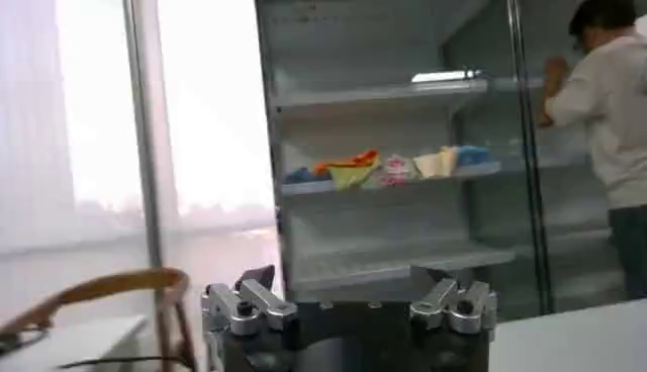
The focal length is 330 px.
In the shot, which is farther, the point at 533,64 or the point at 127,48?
the point at 127,48

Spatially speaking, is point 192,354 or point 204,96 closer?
point 192,354

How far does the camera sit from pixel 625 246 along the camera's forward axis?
1.250 meters

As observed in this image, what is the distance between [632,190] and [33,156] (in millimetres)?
2702

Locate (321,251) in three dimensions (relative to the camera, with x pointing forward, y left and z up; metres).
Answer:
(1.623, 0.013, -0.296)

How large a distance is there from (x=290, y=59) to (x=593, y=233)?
151.1cm

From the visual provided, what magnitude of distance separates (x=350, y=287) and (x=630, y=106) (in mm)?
1298

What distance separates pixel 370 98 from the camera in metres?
1.333

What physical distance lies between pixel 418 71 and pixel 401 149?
1.387ft

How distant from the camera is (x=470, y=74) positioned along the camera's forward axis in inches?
59.86

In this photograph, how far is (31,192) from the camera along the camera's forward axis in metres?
1.734

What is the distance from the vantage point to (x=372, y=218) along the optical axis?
164.8cm

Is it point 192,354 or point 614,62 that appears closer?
point 614,62

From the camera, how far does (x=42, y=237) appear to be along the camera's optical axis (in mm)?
1738

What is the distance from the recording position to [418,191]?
65.77 inches

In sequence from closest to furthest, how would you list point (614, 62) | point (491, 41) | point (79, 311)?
point (614, 62)
point (491, 41)
point (79, 311)

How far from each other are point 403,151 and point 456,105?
323 mm

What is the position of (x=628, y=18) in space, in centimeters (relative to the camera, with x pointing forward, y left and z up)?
(127.1, -115.8, 65.4)

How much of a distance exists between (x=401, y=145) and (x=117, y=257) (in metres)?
1.613

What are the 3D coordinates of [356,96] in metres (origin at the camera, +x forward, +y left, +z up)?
(1.333, -0.127, 0.374)

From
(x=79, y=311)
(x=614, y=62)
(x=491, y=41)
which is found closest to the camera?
(x=614, y=62)

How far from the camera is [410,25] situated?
1696 mm

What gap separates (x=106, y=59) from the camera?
177.7cm
